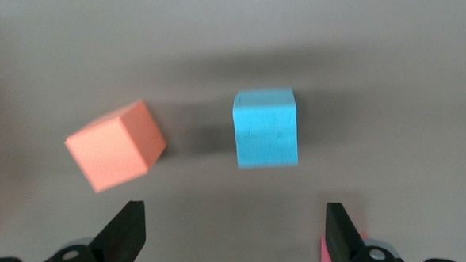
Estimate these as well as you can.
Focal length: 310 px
**Question:** From the camera's view, which side of the orange cube near (x=117, y=144), left or right, is farther from the gripper?
**Answer:** left

**Question:** To centre the orange cube near (x=117, y=144) in the shot, which way should the camera pan, right or left?
**Answer:** left

